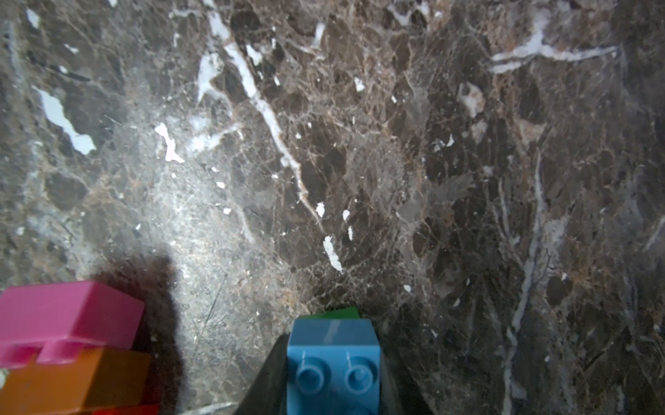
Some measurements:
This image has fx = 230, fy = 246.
[request] How far are the gripper fingertips from the pink brick at column 56, row 319 (centimeters)? Answer in a sentence.
[reply] The straight-line distance between the gripper tips and the pink brick at column 56, row 319 is 9.8 centimeters.
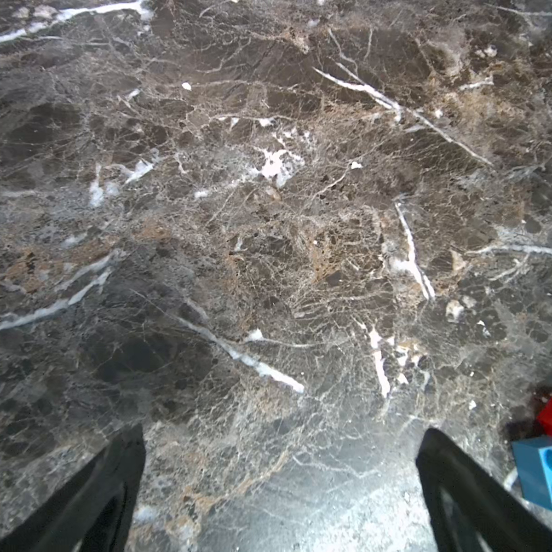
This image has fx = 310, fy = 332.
[request] How far are the gripper fingertips from the blue brick (centimeters)? Answer in a sentence.
[reply] The straight-line distance between the gripper tips and the blue brick is 19.9 centimeters.
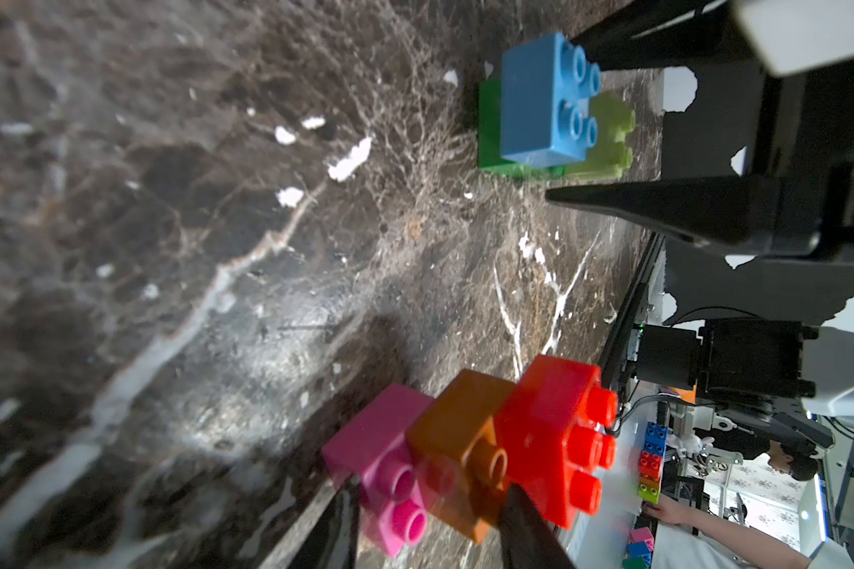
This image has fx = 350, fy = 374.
[request] How far are the gripper fingertips from the blue brick at column 550, row 83 (centimeters)? Answer in a sentence.
[reply] The straight-line distance between the gripper tips and the blue brick at column 550, row 83 is 12.2 centimeters.
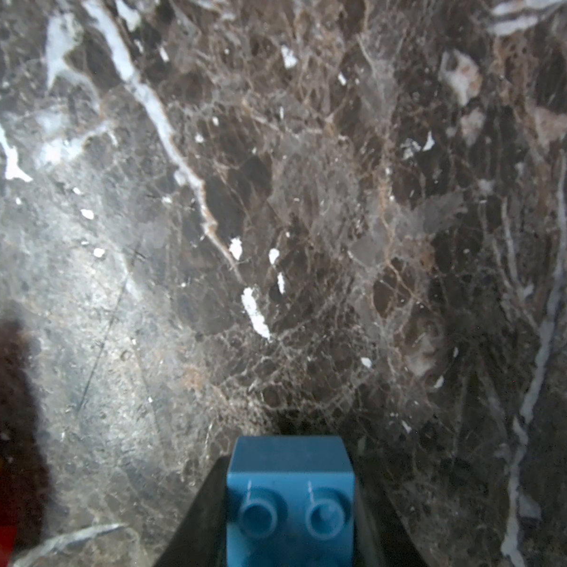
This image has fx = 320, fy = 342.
[request] How far are the gripper fingertips from the blue lego brick (centimeters)? Answer in a sentence.
[reply] The straight-line distance between the gripper tips and the blue lego brick is 1.9 centimeters.
